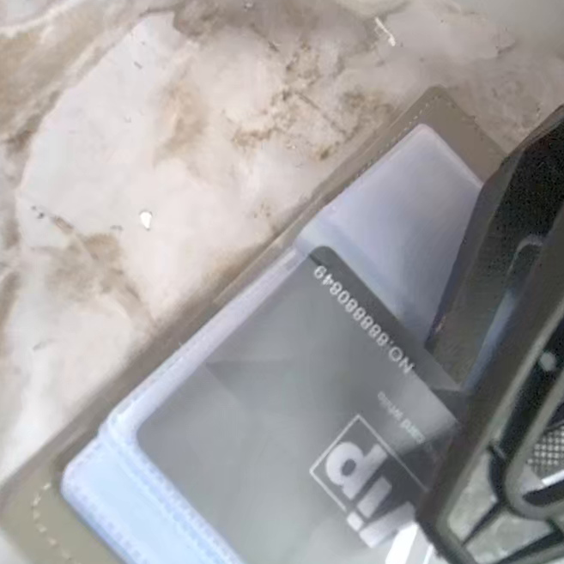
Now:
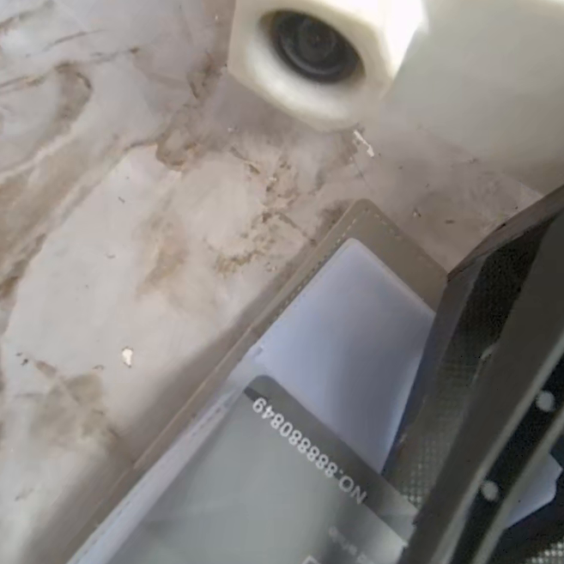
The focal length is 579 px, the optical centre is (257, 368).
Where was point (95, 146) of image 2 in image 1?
[110, 8]
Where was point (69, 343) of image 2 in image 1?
[85, 202]
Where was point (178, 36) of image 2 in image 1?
out of view
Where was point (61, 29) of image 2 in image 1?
out of view
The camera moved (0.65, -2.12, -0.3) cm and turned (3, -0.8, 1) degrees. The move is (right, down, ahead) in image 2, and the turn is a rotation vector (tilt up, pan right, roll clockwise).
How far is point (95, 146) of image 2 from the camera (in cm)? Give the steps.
In image 1: (110, 8)
Lens distortion: small, but non-square pixels can throw off triangulation
Depth ≈ 15.2 cm
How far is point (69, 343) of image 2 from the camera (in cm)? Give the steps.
In image 1: (85, 202)
Lens distortion: small, but non-square pixels can throw off triangulation
Depth ≈ 13.0 cm
